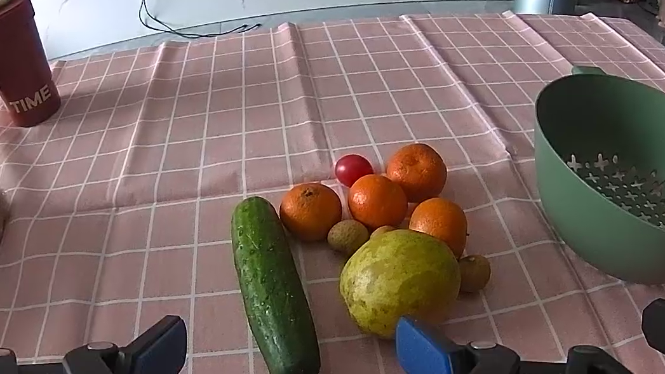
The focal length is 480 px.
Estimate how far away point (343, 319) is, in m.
0.29
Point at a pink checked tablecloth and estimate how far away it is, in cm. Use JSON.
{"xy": [174, 141], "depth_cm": 44.8}
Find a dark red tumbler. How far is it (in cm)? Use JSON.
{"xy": [14, 60], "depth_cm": 45.5}
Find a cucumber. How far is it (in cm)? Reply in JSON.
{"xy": [274, 291], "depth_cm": 26.9}
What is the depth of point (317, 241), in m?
0.34
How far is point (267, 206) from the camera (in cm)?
33.0
